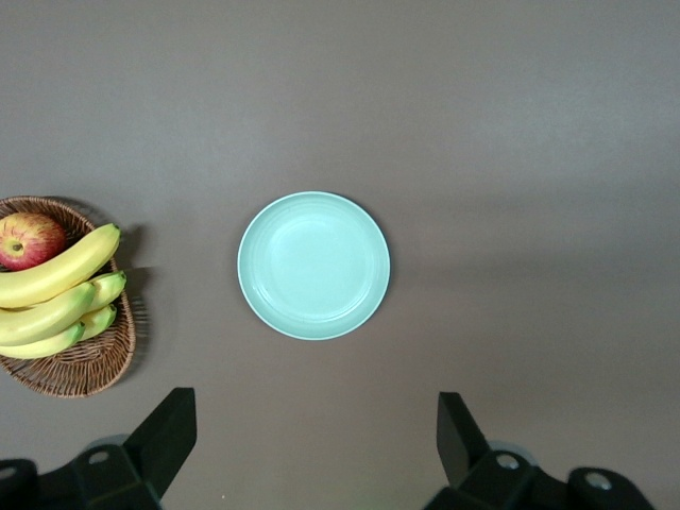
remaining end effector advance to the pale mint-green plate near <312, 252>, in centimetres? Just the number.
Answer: 39.6
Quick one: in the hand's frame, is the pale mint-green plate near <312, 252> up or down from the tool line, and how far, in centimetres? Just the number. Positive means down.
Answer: -3.7
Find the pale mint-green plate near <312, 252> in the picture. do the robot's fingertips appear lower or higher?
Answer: lower
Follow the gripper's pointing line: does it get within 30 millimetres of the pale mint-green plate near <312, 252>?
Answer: no
